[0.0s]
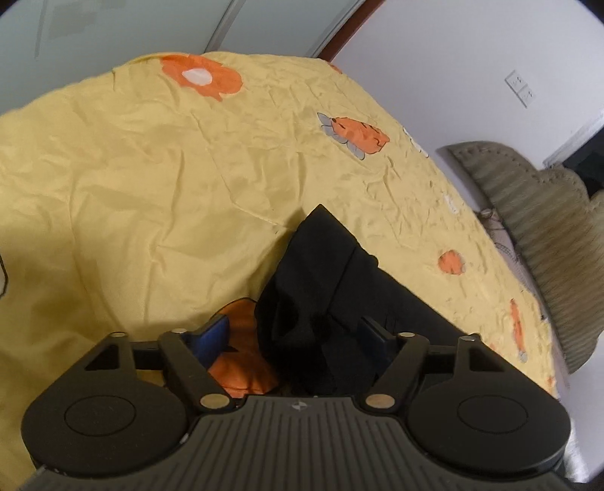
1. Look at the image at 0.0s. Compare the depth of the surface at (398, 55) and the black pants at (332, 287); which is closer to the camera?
black pants at (332, 287)
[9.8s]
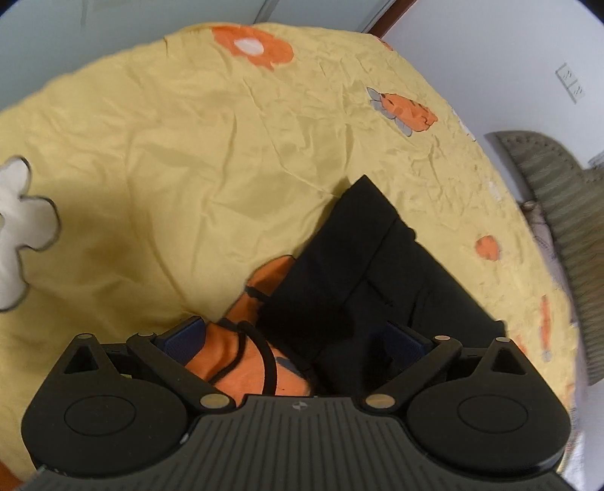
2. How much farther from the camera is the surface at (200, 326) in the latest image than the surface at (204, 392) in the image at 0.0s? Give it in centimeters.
5.9
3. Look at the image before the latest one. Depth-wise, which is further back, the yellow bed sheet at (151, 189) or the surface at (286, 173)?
surface at (286, 173)
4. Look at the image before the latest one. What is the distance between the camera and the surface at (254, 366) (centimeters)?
15.7
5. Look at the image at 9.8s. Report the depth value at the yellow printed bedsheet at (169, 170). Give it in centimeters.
16.5
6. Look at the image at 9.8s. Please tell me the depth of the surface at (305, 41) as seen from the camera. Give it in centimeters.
31.8
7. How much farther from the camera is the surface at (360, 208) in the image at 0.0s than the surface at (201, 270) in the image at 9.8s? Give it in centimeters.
15.3
